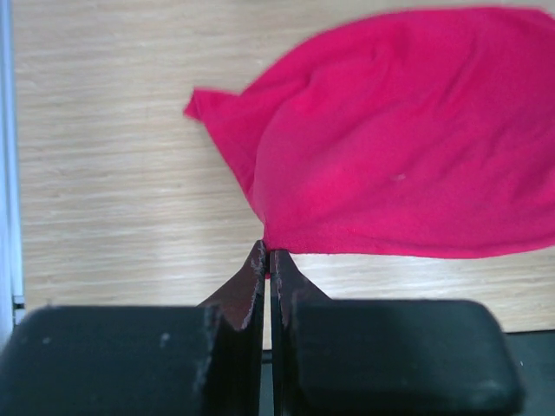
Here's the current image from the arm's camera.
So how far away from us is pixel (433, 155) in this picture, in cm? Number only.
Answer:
43
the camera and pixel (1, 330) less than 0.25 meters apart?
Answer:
No
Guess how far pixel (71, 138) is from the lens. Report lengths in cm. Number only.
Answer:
45
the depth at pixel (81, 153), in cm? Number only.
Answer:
45
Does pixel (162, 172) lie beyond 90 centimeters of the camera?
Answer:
No
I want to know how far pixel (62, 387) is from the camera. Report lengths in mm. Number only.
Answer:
29
